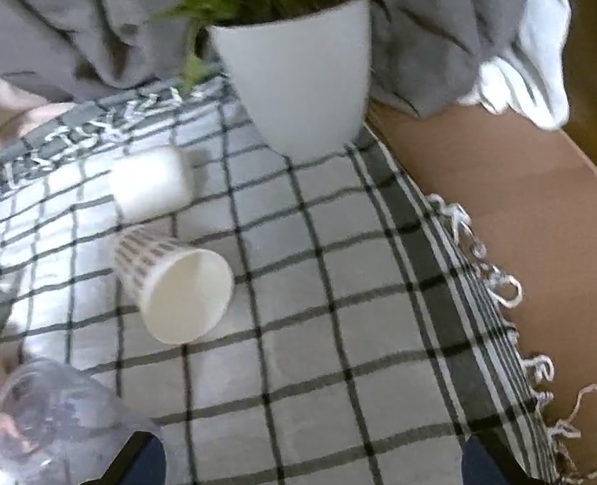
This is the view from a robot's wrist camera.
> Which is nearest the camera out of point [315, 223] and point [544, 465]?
point [544, 465]
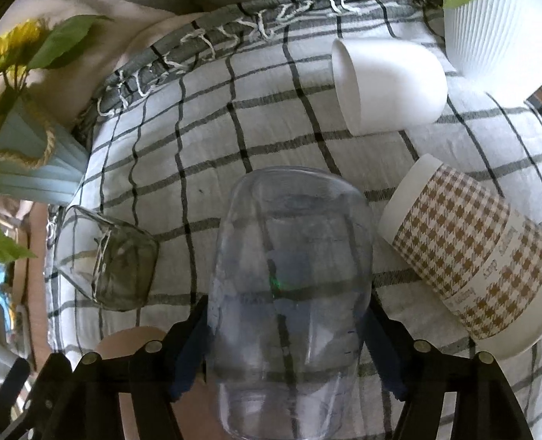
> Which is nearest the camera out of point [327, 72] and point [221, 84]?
point [327, 72]
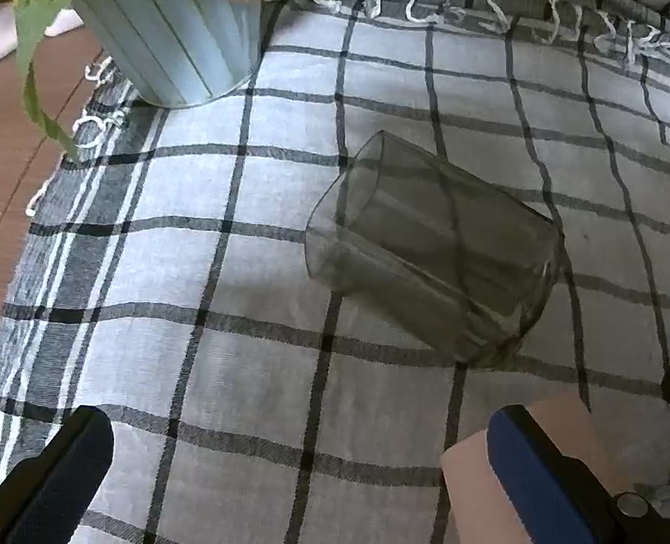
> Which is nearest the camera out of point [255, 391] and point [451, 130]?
point [255, 391]
